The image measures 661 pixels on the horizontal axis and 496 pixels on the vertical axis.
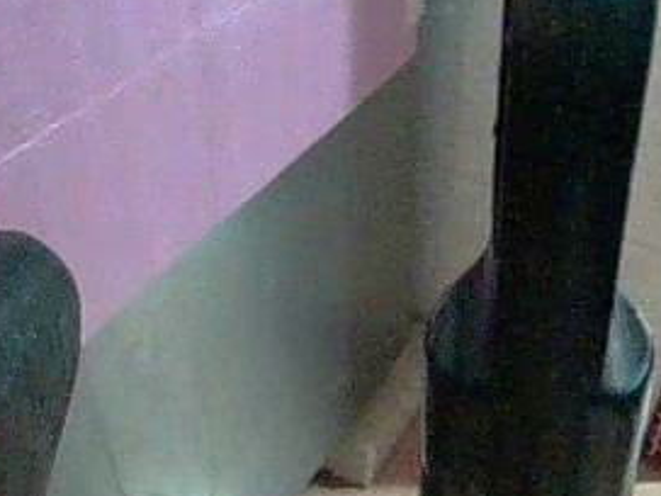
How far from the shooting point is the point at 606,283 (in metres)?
0.081

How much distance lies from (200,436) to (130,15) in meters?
0.354

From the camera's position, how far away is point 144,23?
1.646 ft

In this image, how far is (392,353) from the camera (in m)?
1.045

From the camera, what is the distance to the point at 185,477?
2.412 ft

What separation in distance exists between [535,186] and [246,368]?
69.5 cm

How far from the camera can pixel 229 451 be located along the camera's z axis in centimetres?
78.7

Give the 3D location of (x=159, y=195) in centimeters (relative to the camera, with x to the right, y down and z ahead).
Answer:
(-9.7, -3.0, 56.3)

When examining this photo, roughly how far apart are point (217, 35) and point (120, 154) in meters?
0.095

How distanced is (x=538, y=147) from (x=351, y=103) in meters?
0.674

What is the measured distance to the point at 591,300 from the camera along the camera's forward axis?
8.1 cm

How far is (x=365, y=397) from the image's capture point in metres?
1.014

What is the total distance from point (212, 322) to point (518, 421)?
23.58 inches

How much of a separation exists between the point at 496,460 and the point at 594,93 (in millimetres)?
39

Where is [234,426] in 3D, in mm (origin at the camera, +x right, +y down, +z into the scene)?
(-76, 141, 780)

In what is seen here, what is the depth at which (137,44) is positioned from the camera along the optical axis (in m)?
0.502

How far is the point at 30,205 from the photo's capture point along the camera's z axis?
471mm

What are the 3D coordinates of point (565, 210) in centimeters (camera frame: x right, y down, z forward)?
(1.8, -0.3, 7.6)
